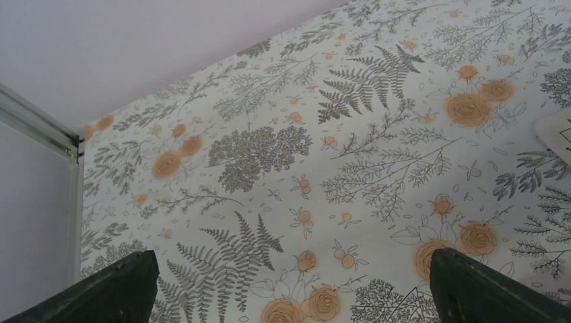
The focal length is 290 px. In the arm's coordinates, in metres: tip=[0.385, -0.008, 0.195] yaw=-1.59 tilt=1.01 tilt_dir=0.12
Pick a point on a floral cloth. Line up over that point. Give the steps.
Floral cloth: at (339, 155)
Spot straight below the gripper: (340, 313)
Offset right in the image ~ 0.013 m
Offset up in the image ~ 0.156 m
Image right, in the arm's axes = (cos(yaw), sin(yaw)) = (cos(-1.59), sin(-1.59)) = (-0.019, -1.000)
Image up, in the arm's axes = (-sin(yaw), cos(yaw)) = (1.000, -0.019)
Move = offset right * image right + offset up * image up = 0.013 * (-0.019, -1.000) + 0.156 * (1.000, -0.019) = (0.156, -0.016) m
Goal = tip + move = (0.385, -0.008) + (0.156, -0.016) = (0.541, -0.024) m
Distance to move = sqrt(0.156**2 + (-0.016)**2) = 0.157 m
Lined up before the move (within 0.02 m)? 0.157 >= 0.02, so no
